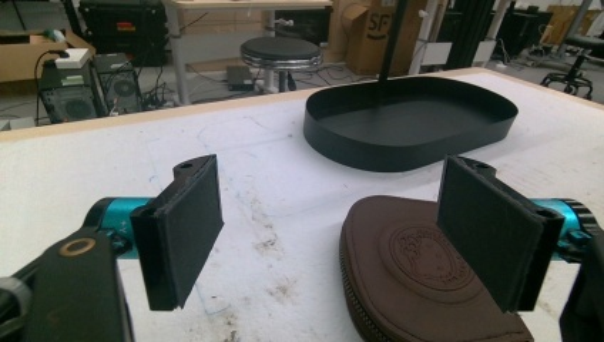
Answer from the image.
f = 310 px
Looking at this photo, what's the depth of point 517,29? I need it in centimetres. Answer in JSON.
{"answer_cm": 325.7}
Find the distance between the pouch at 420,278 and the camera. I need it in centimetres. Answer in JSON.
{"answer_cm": 16.7}
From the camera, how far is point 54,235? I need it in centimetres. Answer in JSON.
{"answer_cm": 20.8}
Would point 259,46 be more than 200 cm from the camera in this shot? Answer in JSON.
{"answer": false}
